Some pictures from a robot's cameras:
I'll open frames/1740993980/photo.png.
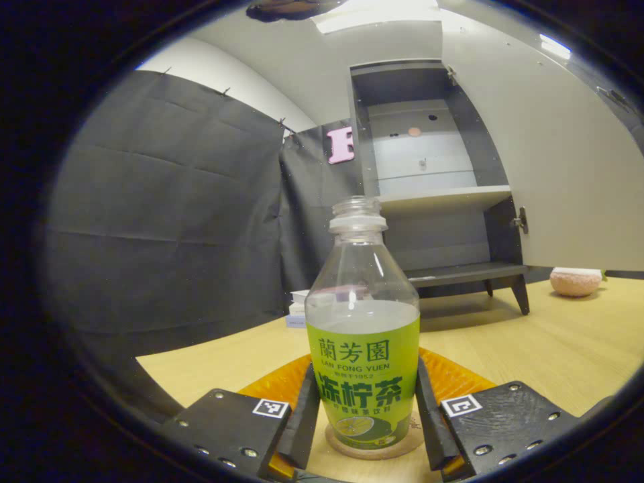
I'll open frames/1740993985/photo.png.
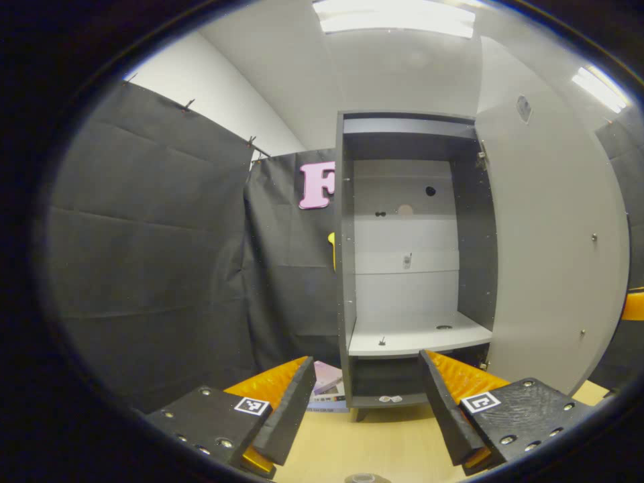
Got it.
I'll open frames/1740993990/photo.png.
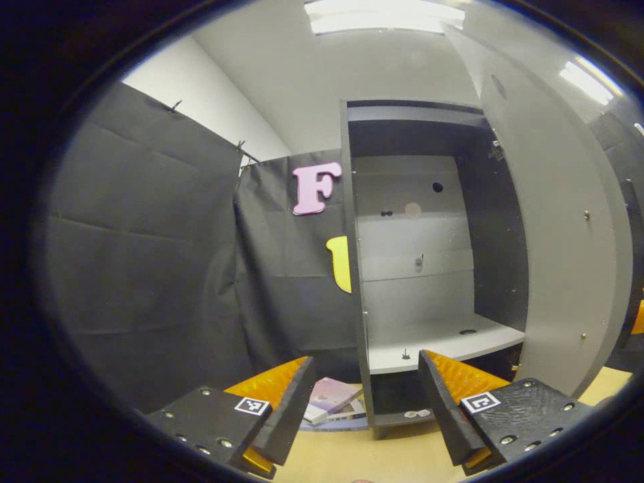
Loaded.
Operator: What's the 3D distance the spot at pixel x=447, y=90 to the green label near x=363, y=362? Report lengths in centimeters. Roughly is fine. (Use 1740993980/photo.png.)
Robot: 103
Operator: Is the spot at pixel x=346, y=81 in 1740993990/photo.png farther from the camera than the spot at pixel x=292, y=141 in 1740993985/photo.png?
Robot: no
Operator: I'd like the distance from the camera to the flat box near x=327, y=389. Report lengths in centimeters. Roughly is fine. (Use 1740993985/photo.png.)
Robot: 58
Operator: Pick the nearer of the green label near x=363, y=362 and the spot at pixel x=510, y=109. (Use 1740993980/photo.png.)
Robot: green label near x=363, y=362
